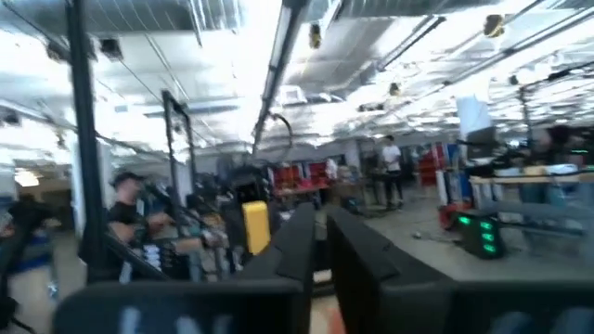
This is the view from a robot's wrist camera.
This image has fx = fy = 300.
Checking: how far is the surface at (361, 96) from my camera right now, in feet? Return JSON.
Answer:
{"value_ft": 19.3}
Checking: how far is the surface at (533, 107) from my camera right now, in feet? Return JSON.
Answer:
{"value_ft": 14.0}
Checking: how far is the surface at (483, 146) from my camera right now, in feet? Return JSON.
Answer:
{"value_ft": 12.7}
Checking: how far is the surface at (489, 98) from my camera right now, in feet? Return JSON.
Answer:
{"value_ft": 16.2}
